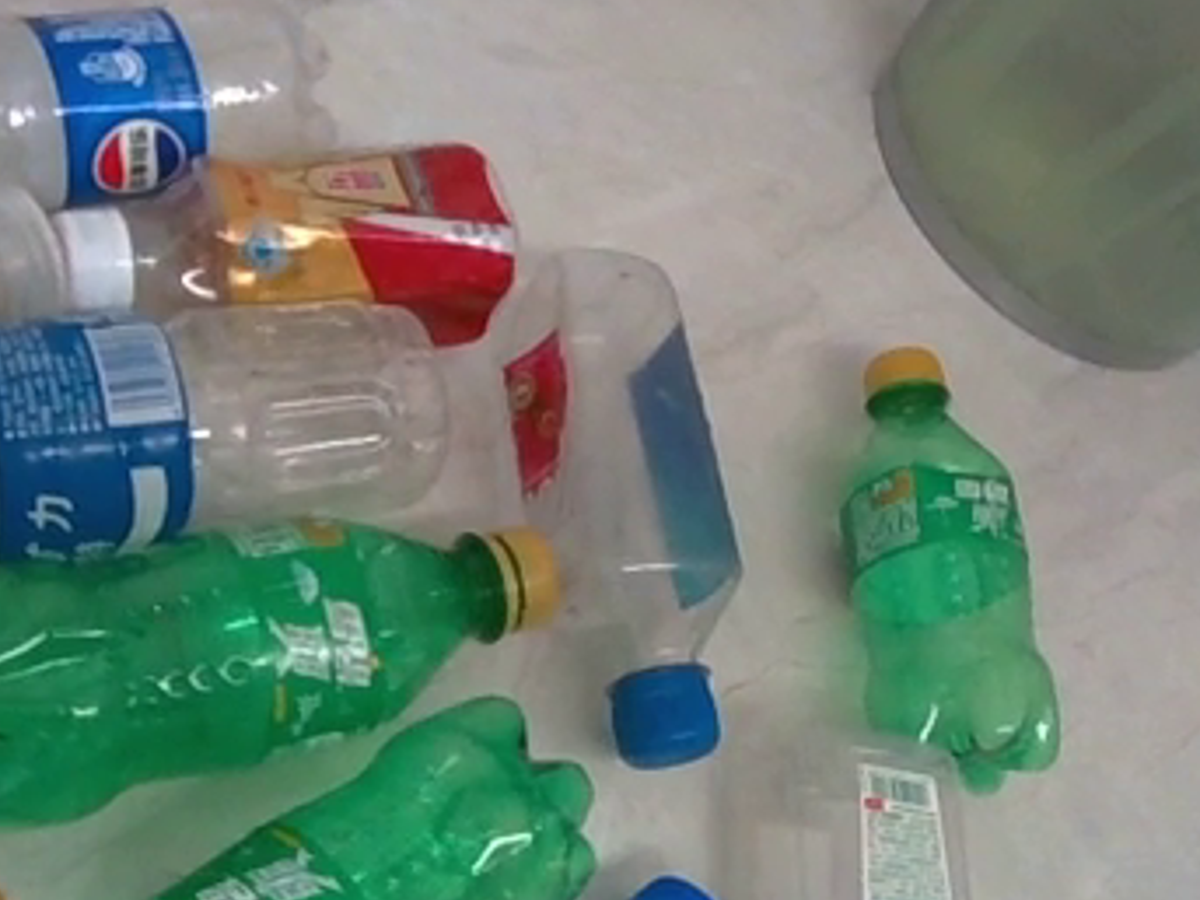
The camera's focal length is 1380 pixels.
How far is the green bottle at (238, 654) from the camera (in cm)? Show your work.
Real size ~ 5.5 cm
Edge pixels: (220, 536), (255, 761)
Apparent size = sqrt((255 - 220)**2 + (761 - 536)**2) = 228 px
Depth = focal length * real size / apparent size = 1380 * 5.5 / 228 = 33.3 cm
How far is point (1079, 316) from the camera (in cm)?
61.8
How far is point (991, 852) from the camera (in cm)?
46.6
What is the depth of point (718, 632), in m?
0.461
